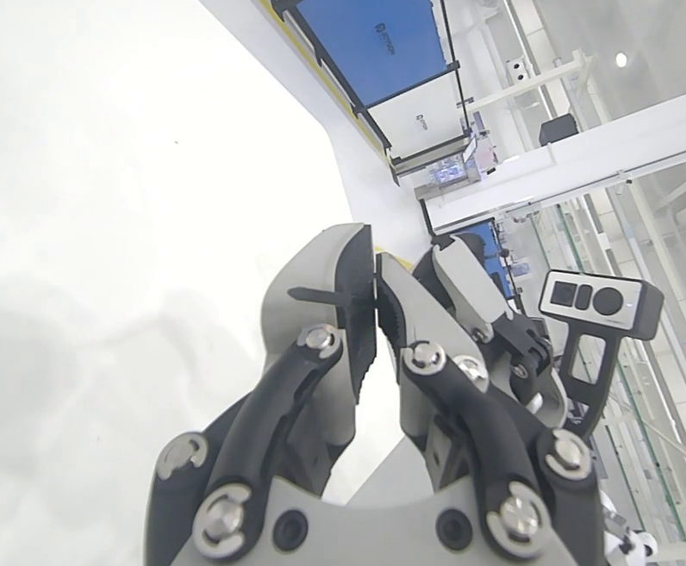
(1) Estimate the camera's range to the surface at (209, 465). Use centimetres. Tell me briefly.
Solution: Around 8.0 centimeters.
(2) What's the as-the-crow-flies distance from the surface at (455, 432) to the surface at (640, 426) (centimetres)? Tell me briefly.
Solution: Just about 541.7 centimeters.
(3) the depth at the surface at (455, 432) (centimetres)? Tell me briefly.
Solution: I'd estimate 8.0 centimeters.
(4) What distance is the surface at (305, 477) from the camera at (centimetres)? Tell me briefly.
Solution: I'd say 8.8 centimeters.
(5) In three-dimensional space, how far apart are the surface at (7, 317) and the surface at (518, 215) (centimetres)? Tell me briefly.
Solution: Estimated: 381.3 centimeters.
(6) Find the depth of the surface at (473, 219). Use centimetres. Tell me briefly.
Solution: About 343.7 centimeters from the camera.
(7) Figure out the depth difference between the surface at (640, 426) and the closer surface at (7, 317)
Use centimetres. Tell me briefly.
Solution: by 396.2 centimeters
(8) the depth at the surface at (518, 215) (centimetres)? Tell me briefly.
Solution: The depth is 347.1 centimeters.
